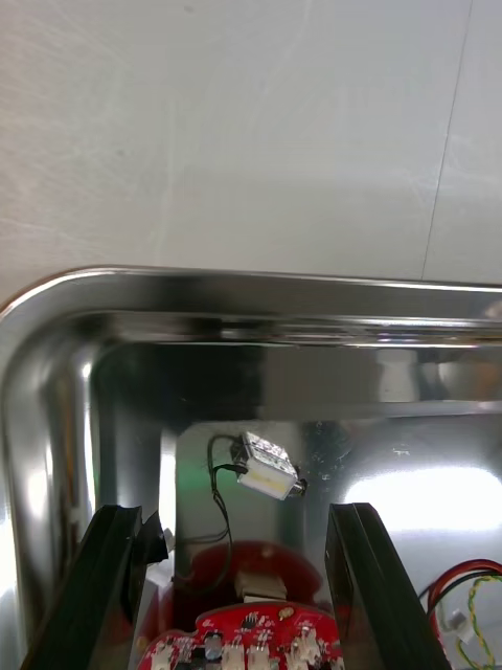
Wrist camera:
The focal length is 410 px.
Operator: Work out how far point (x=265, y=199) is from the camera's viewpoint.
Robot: Approximately 13.6 cm
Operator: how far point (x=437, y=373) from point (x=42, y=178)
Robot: Approximately 15.7 cm
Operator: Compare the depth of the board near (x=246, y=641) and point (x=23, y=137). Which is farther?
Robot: The board near (x=246, y=641)
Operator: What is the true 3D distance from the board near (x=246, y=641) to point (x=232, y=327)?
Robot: Approximately 12.5 cm
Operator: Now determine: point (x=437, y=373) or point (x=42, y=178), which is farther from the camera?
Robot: Point (x=437, y=373)
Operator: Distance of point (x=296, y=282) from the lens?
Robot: Approximately 11.0 cm
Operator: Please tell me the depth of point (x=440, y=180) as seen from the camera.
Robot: Approximately 14.4 cm
